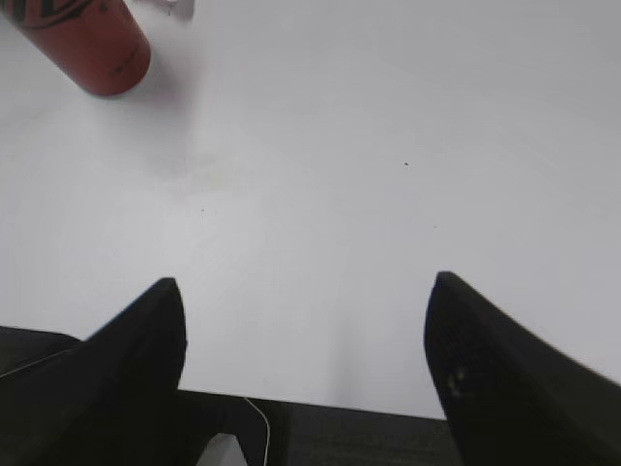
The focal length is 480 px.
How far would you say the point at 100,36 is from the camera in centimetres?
25.7

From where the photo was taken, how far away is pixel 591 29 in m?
0.322

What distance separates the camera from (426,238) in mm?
300

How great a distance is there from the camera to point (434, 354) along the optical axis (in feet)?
0.376

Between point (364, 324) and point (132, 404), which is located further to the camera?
point (364, 324)

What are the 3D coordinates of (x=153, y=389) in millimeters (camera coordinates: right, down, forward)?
(-33, 33, 102)

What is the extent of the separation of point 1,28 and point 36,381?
337 millimetres

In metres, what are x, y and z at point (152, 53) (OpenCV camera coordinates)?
(-0.106, -0.121, 0.318)

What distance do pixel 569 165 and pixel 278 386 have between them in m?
0.229

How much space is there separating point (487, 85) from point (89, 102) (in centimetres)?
26.3

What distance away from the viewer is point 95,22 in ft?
0.812

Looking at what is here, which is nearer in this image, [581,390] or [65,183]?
[581,390]

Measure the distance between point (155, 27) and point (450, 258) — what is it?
9.76 inches

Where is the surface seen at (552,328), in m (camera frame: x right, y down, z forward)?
(0.146, 0.057, 0.292)

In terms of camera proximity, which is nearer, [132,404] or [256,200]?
[132,404]

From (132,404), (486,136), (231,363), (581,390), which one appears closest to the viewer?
(581,390)

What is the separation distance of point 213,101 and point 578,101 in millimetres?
242

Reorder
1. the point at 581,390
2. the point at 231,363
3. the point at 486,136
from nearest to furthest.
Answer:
1. the point at 581,390
2. the point at 231,363
3. the point at 486,136

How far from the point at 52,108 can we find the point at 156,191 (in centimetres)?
9.0

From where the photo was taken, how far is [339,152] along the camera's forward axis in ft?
1.014

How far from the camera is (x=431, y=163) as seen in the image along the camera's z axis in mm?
308

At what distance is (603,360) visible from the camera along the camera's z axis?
0.289m

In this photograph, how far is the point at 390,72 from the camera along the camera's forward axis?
317mm
